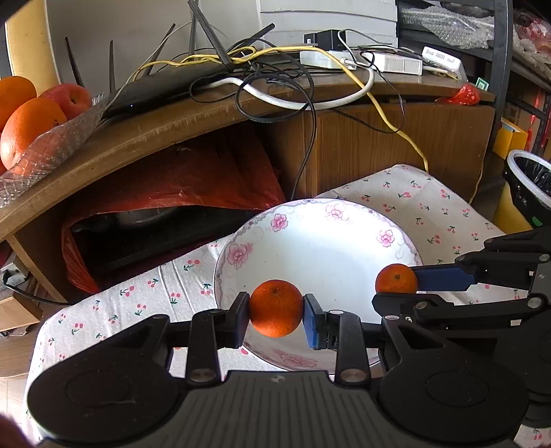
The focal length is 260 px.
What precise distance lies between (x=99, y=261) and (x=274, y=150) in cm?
34.5

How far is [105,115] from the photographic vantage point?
0.886ft

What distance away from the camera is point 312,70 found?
1.233 feet

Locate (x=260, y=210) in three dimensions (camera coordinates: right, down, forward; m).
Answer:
(-0.023, -0.040, 0.363)

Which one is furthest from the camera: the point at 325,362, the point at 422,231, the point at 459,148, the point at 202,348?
the point at 459,148

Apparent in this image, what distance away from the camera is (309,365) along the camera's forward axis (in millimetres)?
161

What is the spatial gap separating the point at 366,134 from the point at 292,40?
0.356 m

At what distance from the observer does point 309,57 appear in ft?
1.318

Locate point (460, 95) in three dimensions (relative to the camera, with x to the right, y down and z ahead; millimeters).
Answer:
(306, -237, 294)

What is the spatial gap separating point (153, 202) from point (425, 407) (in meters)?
0.320

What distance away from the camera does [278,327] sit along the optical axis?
0.135 m

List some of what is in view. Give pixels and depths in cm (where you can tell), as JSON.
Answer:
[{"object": "red bag", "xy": [172, 182], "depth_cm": 30.3}, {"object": "white plate", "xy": [310, 241], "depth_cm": 26.5}, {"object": "router", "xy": [165, 91], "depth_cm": 27.1}, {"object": "bin", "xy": [530, 186]}, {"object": "apple", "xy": [69, 98]}, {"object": "glass dish", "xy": [52, 144]}]

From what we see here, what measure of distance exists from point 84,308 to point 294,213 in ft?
0.868

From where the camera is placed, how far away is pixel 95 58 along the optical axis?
0.346 metres

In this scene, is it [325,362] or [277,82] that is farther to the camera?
[277,82]

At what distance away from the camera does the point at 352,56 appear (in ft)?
1.036

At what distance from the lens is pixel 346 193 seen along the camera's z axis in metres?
0.309

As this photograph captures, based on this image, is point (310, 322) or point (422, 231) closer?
point (310, 322)
